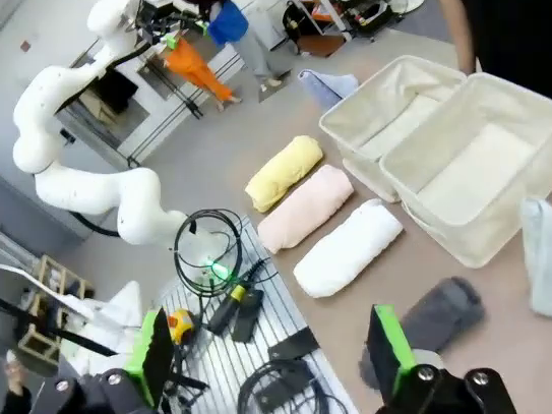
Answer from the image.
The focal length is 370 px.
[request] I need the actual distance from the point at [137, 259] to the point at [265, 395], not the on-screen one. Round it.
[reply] 262 centimetres
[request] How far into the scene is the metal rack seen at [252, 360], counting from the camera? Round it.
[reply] 88 centimetres
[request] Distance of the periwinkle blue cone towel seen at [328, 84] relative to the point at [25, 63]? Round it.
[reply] 400 centimetres
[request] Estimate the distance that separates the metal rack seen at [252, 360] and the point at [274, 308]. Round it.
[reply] 15 centimetres
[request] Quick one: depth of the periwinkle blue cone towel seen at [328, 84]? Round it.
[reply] 93 centimetres
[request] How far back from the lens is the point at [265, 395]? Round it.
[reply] 78 centimetres
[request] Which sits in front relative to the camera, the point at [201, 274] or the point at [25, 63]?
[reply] The point at [201, 274]
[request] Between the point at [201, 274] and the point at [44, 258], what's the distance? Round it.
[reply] 317 centimetres
